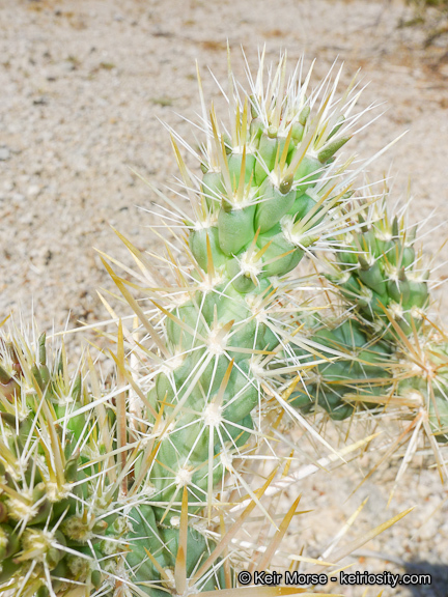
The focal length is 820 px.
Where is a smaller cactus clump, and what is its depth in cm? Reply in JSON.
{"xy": [382, 273], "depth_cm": 30.2}
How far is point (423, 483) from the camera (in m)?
0.383
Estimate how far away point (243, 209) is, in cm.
22.4
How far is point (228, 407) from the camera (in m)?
0.232
